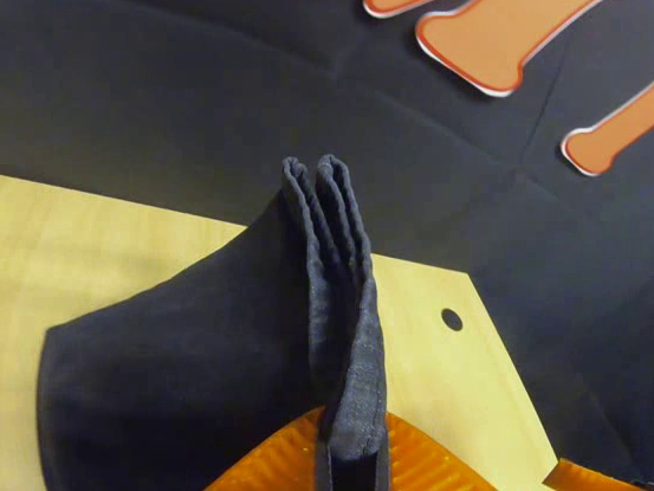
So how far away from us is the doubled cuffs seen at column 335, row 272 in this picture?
The z-distance from the camera to the doubled cuffs seen at column 335, row 272 is 15.3 cm.
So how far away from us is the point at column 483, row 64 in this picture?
The z-distance from the camera to the point at column 483, row 64 is 38.0 cm.
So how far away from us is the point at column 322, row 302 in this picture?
The z-distance from the camera to the point at column 322, row 302 is 15.0 cm.
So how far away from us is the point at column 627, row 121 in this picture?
The z-distance from the camera to the point at column 627, row 121 is 44.5 cm.
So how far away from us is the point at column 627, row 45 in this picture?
The z-distance from the camera to the point at column 627, row 45 is 32.2 cm.
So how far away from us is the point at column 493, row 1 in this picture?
The z-distance from the camera to the point at column 493, row 1 is 30.2 cm.
